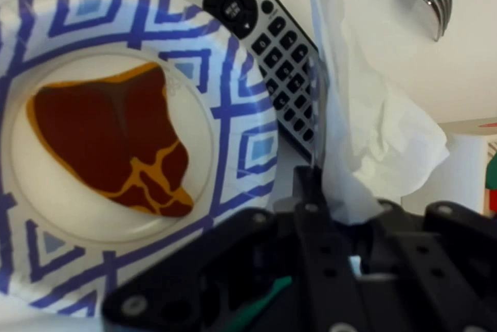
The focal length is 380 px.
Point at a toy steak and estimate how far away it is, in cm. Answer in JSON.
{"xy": [110, 133], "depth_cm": 19.3}
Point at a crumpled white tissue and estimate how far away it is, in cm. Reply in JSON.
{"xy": [378, 143], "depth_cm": 15.3}
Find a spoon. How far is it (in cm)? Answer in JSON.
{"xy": [319, 117], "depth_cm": 15.4}
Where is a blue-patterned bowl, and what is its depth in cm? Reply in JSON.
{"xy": [244, 158], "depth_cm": 20.8}
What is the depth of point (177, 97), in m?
0.207
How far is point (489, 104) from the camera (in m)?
0.324
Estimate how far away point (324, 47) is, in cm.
14.5
